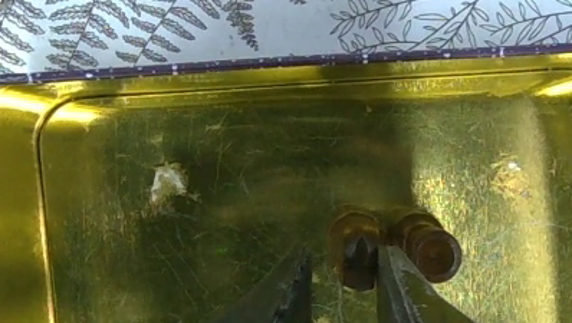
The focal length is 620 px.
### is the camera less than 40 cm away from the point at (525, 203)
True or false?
true

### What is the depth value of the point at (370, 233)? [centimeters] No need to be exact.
15 cm

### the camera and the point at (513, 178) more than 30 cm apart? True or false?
false

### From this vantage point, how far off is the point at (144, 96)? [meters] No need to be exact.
0.18 m

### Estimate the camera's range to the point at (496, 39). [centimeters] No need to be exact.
18 cm

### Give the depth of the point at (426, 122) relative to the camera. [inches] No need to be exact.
7 in

